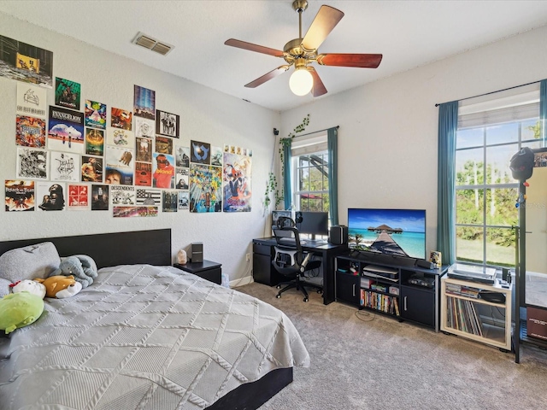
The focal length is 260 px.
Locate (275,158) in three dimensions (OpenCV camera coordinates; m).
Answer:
(0.04, -0.84, 4.61)

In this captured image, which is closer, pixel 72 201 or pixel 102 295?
pixel 102 295

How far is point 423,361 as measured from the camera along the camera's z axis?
2084 mm

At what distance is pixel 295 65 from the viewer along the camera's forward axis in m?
2.18

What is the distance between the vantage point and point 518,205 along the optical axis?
86.7 inches

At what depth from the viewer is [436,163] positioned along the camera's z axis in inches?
117

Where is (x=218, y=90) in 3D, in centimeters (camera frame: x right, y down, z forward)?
(-80, -168, 373)

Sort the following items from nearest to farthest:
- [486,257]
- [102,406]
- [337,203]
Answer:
1. [102,406]
2. [486,257]
3. [337,203]

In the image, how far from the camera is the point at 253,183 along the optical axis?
423 cm

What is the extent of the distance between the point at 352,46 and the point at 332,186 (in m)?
1.83

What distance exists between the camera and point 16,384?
1.01 m

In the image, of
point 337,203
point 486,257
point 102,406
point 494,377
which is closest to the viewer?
point 102,406

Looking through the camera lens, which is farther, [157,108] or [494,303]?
[157,108]

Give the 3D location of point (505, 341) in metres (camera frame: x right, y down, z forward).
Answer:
(2.01, 1.18, 2.21)

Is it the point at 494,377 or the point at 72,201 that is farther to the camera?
the point at 72,201

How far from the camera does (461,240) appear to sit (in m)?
2.91

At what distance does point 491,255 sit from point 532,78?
70.1 inches

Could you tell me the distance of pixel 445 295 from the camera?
250 centimetres

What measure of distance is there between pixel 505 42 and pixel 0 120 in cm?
476

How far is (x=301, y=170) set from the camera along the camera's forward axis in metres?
4.54

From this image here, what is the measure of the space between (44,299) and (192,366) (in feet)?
4.92

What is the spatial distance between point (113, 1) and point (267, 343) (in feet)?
9.30

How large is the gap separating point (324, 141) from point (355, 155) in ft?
2.03
